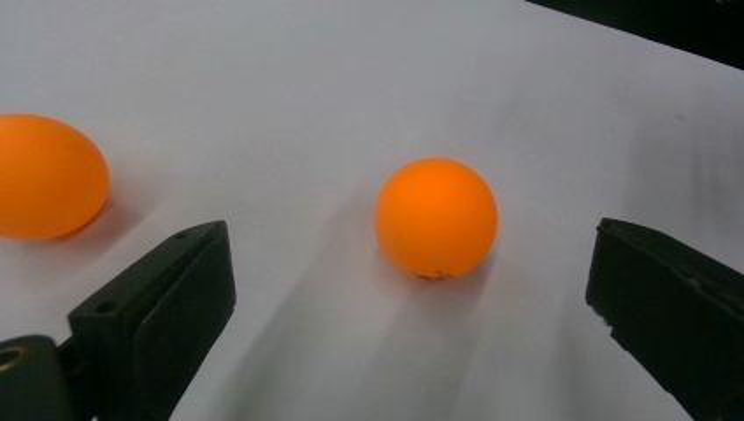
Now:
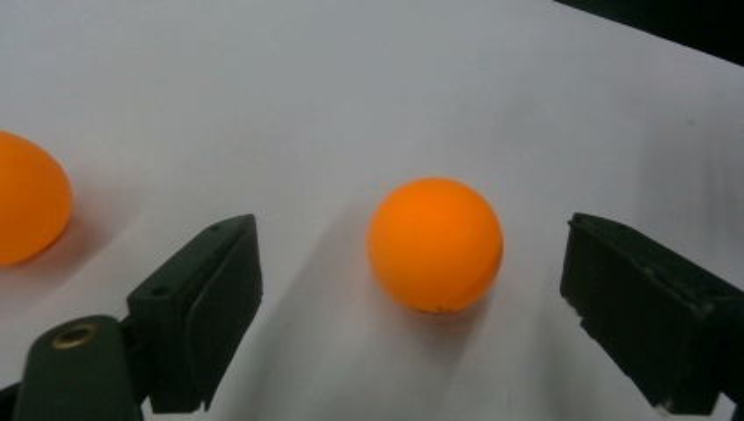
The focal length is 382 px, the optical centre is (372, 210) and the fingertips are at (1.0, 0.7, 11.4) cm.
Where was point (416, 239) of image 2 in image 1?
[419, 210]
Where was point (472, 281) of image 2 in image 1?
[470, 250]
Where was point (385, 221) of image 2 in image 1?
[390, 198]
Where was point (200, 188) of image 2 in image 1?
[220, 175]
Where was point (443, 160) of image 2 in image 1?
[444, 152]
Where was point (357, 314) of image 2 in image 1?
[364, 288]
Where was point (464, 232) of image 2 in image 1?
[461, 204]
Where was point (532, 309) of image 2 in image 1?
[538, 292]
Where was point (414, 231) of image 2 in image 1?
[417, 203]
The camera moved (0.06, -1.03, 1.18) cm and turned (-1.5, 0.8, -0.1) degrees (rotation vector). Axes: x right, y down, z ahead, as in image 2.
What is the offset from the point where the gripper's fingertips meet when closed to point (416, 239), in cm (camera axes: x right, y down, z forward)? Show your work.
In image 1: (419, 210)
Lens distortion: small
Corrected for the turn = (419, 210) rotated by (1.5, -0.8, 0.1) degrees = (414, 200)
Parallax in y = 200 - 239 = -39 px
Pixels from centre = 200 - 210 = -10 px
Depth = (focal length * move down - pixels from centre * move ahead) / parallax = (382 * (-1.03) - (-10) * 1.18) / (-39) = (-393.46 - (-11.8)) / (-39) = -381.66 / (-39) = 9.8 cm
Right of the camera = (x - centre x) * depth / focal length = (416 - 372) * 9.8 / 382 = 1.1 cm
Down from the camera = (y - centre y) * depth / focal length = (239 - 210) * 9.8 / 382 = 0.7 cm
Offset = (right, down, depth) - fingertips = (1.1, 0.7, 9.8) - (1.0, 0.7, 11.4) = (0.1, 0.0, -1.6) cm
Between the fingers? yes
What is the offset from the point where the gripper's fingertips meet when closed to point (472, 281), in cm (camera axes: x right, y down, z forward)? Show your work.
In image 1: (470, 250)
Lens distortion: small
Corrected for the turn = (470, 250) rotated by (1.5, -0.8, 0.1) degrees = (464, 240)
Parallax in y = 240 - 281 = -41 px
Pixels from centre = 240 - 210 = 30 px
Depth = (focal length * move down - pixels from centre * move ahead) / parallax = (382 * (-1.03) - 30 * 1.18) / (-41) = (-393.46 - 35.4) / (-41) = -428.86 / (-41) = 10.5 cm
Right of the camera = (x - centre x) * depth / focal length = (472 - 372) * 10.5 / 382 = 2.7 cm
Down from the camera = (y - centre y) * depth / focal length = (281 - 210) * 10.5 / 382 = 2.0 cm
Offset = (right, down, depth) - fingertips = (2.7, 2.0, 10.5) - (1.0, 0.7, 11.4) = (1.7, 1.3, -0.9) cm
Between the fingers? yes
